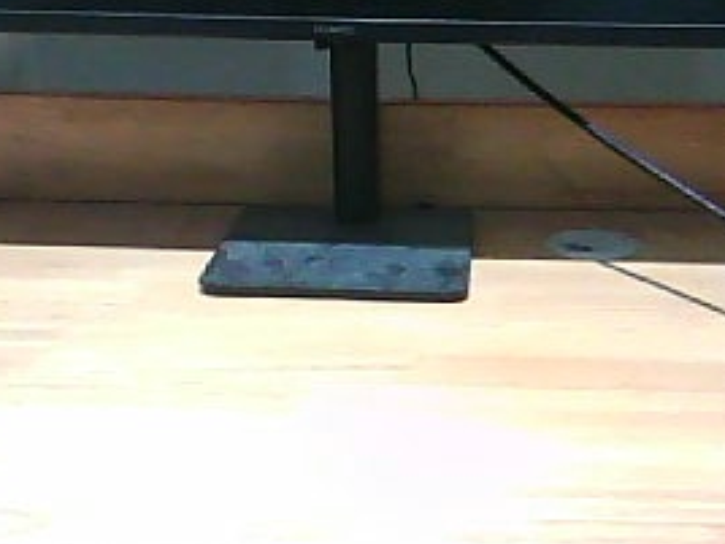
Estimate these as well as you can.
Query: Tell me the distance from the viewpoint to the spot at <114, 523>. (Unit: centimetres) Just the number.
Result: 60
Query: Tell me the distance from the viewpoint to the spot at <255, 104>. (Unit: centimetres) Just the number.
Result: 103
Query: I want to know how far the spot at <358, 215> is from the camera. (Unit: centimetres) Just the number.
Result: 98
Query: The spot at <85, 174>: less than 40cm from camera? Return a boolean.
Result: false
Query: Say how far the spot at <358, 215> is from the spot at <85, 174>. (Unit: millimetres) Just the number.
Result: 226
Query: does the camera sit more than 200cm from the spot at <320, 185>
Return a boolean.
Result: false
